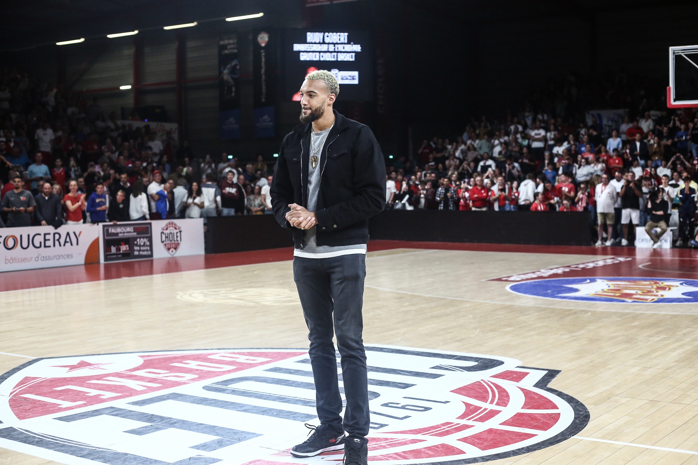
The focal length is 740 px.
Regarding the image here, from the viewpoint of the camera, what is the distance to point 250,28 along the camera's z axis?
26.7m

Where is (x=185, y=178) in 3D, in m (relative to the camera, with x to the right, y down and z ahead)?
(-4.56, -1.50, 20.55)

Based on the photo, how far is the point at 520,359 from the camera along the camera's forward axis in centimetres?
644

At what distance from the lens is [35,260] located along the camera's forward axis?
50.5ft

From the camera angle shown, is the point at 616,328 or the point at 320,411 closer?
the point at 320,411

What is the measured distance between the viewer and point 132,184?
19.8 meters

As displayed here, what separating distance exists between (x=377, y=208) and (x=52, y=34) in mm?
30998

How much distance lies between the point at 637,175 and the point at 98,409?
17318 mm

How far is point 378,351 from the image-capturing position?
6.84 metres

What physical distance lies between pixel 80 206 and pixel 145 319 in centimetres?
794

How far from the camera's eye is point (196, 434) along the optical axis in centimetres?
446

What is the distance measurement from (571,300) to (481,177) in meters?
11.4

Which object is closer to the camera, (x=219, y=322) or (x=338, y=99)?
(x=219, y=322)

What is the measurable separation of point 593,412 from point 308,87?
9.25ft

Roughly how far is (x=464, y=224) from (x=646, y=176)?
16.6ft

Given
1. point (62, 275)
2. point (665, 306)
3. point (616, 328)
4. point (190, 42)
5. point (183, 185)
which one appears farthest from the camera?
point (190, 42)

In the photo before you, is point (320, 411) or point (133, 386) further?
point (133, 386)

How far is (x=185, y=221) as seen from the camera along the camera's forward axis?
59.2ft

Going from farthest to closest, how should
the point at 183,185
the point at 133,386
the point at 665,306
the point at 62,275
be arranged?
the point at 183,185 → the point at 62,275 → the point at 665,306 → the point at 133,386

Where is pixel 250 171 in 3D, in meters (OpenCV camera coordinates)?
(-2.88, -1.77, 21.56)

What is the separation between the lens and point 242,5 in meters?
26.3

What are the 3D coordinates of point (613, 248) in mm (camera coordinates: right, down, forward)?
(6427, 389, 17922)

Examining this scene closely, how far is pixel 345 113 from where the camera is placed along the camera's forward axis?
25.3 metres
